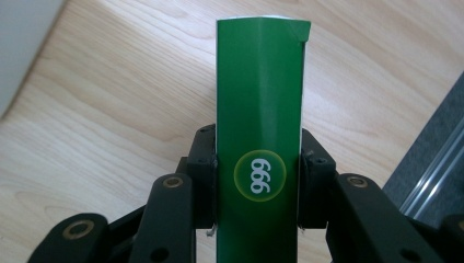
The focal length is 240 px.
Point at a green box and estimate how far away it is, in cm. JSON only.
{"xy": [262, 42], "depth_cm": 7.5}
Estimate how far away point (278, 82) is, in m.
0.078
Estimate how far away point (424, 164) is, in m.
0.907
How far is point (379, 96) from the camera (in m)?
0.225
